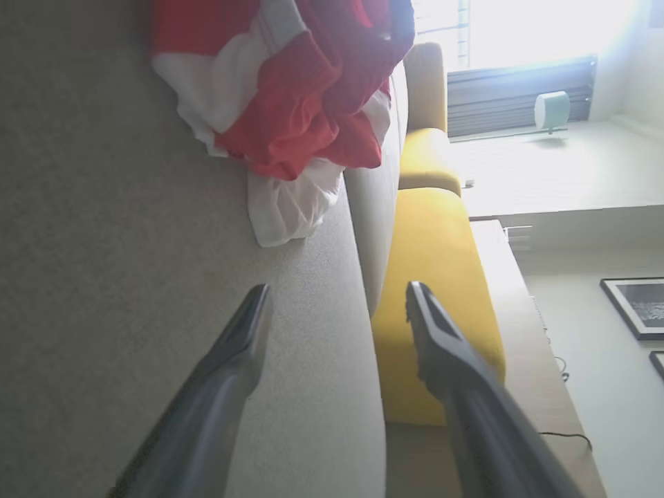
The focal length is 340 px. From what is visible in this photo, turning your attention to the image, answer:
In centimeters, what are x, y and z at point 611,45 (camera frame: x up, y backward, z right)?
(187.7, -299.9, 256.1)

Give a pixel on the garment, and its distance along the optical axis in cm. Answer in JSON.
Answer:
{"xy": [289, 103], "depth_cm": 14.4}

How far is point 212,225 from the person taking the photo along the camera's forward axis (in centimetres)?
18.2

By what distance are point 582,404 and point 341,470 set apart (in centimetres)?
130.1

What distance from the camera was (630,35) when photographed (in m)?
2.927

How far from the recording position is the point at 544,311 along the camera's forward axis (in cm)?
162.5

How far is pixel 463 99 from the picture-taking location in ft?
11.620

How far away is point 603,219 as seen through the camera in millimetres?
1857

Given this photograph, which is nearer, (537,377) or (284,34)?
(284,34)

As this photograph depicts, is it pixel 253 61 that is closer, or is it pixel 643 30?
pixel 253 61

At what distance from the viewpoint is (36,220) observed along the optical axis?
0.351 feet

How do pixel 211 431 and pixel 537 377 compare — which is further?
pixel 537 377

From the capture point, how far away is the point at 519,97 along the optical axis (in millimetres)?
3415

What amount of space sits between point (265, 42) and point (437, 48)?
2961mm

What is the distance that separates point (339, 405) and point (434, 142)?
233.9 cm

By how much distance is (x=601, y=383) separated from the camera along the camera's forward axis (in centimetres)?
125.1

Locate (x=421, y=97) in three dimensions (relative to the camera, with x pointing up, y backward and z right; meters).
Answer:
(1.208, -2.721, 0.717)

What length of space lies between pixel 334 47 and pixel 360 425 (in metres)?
0.427
